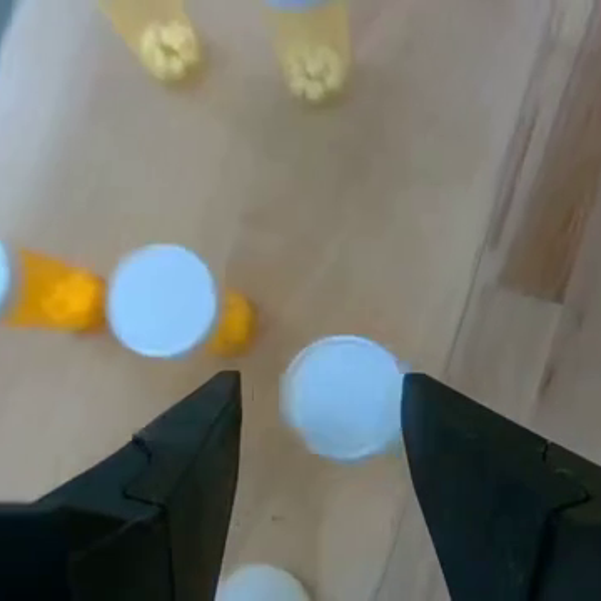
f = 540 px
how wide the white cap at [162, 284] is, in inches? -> 1.0 inches
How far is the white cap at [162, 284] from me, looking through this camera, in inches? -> 4.9 inches
